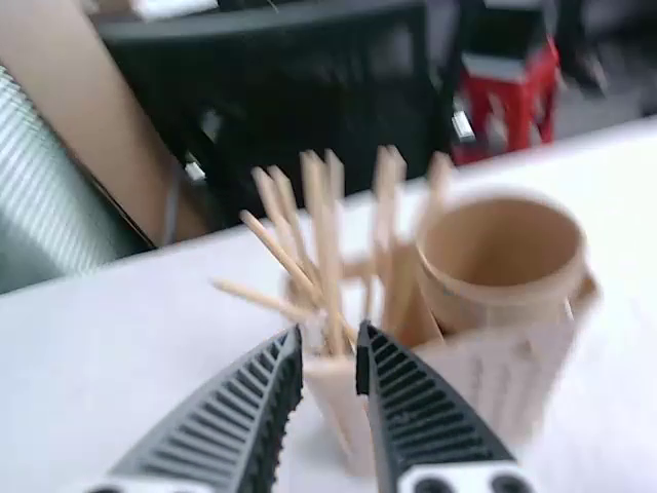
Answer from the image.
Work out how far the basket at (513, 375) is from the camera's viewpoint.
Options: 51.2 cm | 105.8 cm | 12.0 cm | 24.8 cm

24.8 cm

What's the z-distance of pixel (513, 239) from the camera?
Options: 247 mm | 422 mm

247 mm

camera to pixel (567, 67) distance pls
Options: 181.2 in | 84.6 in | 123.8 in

84.6 in

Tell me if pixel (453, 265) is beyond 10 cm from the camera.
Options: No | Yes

Yes

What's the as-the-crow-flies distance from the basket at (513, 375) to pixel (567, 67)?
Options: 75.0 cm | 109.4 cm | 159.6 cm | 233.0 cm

233.0 cm

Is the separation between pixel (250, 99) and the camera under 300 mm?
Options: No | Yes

No

